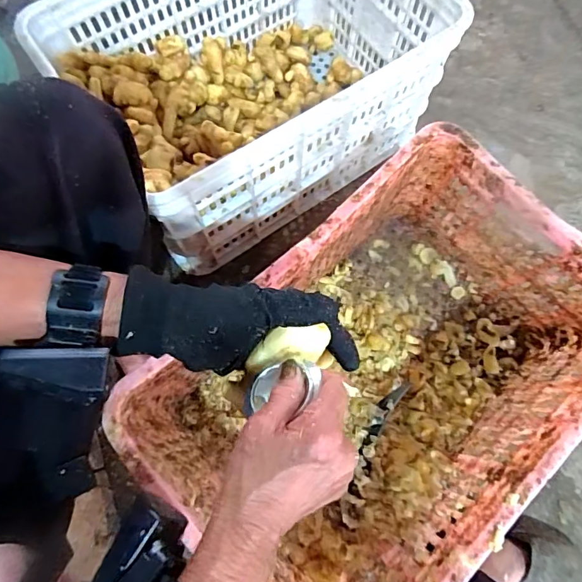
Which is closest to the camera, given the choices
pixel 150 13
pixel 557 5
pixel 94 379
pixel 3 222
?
pixel 94 379

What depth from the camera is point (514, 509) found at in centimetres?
43.4

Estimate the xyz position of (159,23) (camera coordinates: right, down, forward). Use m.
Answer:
(-0.209, -0.428, 0.690)

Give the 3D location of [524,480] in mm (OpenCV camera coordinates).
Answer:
(226, 181, 443)

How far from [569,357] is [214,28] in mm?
762

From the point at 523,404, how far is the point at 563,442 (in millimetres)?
139

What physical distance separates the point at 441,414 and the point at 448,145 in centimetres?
38.2

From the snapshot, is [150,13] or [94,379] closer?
[94,379]

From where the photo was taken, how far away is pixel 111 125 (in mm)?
379

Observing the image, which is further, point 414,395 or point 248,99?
point 248,99

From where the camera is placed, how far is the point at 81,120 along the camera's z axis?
1.170 feet

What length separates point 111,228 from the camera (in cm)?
39.8

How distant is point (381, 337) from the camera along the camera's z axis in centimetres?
69.9

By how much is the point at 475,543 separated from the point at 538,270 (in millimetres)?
342

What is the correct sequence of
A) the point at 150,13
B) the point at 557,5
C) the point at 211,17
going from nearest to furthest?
the point at 150,13 → the point at 211,17 → the point at 557,5

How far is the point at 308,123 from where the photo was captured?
1.780ft

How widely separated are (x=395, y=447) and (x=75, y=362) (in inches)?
17.36

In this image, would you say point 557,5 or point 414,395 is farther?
point 557,5

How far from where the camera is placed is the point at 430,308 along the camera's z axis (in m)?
0.748

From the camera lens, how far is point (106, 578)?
278 millimetres

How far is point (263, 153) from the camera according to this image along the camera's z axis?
547 mm

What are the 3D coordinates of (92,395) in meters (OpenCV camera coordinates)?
(-0.132, 0.069, 0.308)

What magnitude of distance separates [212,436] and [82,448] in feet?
0.841
